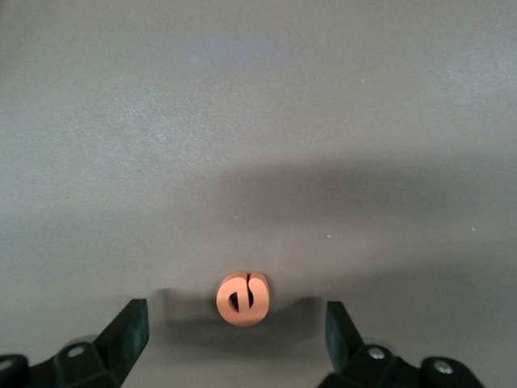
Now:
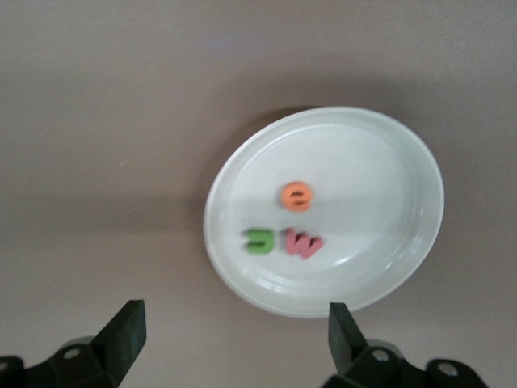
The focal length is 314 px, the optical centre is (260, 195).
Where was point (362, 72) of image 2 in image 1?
out of view
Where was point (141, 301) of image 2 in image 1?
on the gripper
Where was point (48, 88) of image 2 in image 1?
[434, 126]
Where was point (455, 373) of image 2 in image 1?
on the gripper
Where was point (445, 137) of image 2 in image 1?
out of view
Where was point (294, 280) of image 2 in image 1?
out of view
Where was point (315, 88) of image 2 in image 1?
out of view
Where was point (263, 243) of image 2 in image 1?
out of view
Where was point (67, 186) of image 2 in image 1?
[441, 288]
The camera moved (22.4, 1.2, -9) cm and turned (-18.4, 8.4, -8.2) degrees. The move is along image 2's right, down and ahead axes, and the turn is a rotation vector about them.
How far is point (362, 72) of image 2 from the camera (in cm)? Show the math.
Match in image 1: out of view, so can't triangulate
Depth by eye ≈ 23.5 cm
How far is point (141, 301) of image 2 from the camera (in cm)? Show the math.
Match in image 1: it moves with the camera, so can't triangulate
Depth by eye ≈ 14.8 cm
